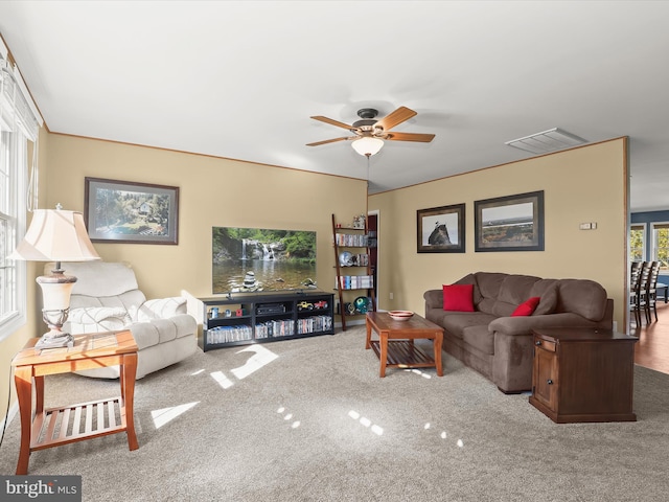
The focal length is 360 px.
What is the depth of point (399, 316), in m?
3.82
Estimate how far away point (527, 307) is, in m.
3.45
